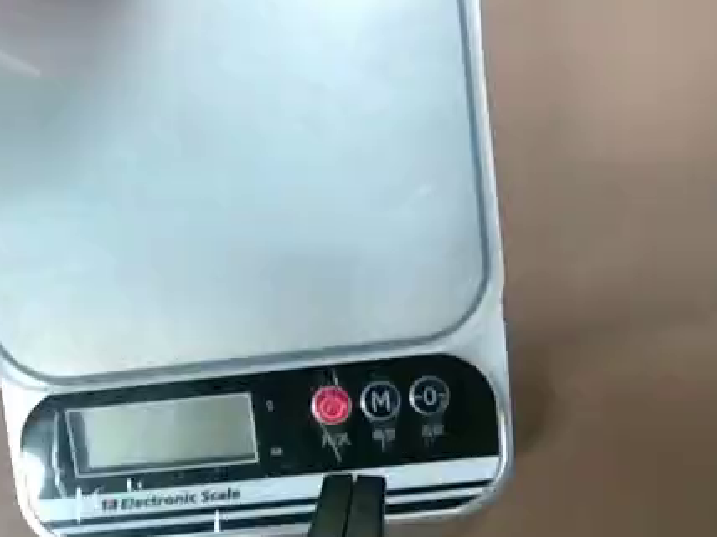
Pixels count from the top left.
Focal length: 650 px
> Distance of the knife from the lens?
I can't tell, because I don't see any knife.
> Compute the depth of the red button in camera coordinates.
0.192 metres
> How far into the scene is point (496, 521), counting from the camera?
0.212 metres
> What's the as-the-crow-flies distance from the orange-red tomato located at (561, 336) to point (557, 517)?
I can't see the orange-red tomato here.
